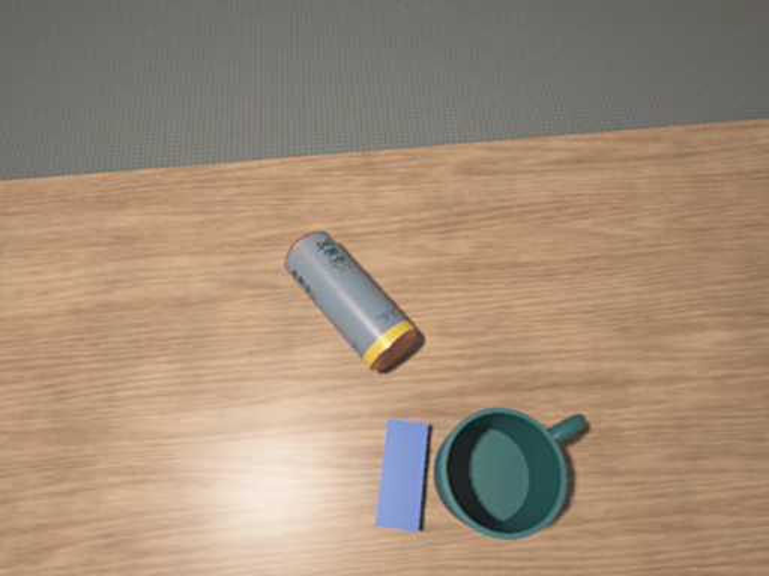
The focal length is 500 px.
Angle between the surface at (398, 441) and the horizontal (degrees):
0
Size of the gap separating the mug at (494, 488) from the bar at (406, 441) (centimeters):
0.8
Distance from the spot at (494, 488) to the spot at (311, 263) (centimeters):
24.5
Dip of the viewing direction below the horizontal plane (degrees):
68
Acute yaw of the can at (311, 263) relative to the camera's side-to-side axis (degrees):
50
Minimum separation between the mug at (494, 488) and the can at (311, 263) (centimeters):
7.9
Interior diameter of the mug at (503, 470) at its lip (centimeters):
7.7
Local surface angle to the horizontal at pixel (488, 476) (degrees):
0
